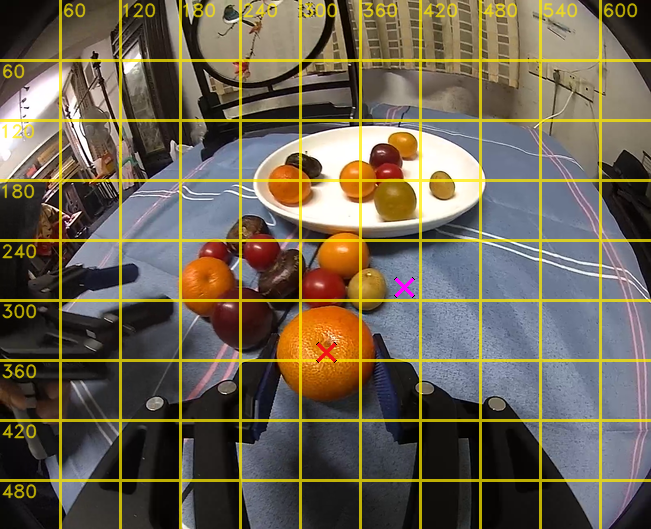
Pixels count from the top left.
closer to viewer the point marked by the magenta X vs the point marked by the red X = The point marked by the red X.
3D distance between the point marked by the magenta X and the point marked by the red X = 101 mm.
